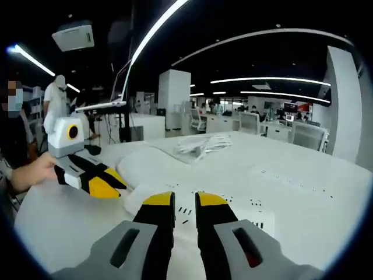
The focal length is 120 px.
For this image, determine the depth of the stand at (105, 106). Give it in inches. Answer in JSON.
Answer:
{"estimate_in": 19.2}
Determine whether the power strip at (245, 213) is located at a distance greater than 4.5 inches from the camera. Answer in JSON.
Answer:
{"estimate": true}
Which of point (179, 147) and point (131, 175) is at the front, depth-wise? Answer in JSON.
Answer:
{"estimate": "point (131, 175)"}
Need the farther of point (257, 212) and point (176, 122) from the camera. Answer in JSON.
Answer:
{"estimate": "point (176, 122)"}
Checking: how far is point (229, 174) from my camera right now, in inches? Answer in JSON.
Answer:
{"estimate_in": 11.0}
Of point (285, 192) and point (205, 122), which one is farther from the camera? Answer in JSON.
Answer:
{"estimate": "point (205, 122)"}
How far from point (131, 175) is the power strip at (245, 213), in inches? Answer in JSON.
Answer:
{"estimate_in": 9.8}
